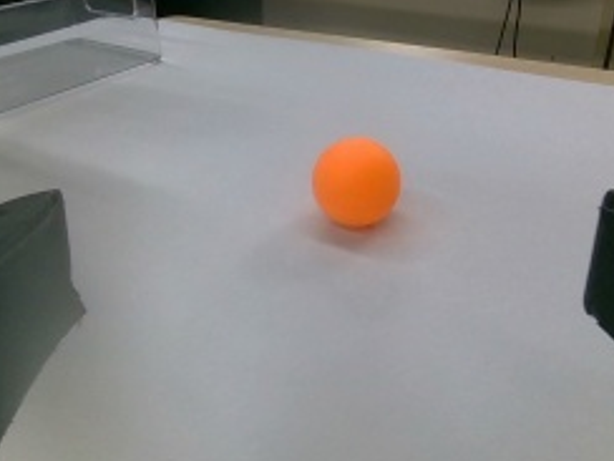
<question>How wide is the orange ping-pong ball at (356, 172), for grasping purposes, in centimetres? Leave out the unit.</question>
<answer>3.7</answer>
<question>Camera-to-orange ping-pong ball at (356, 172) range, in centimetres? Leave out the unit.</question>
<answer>23.0</answer>
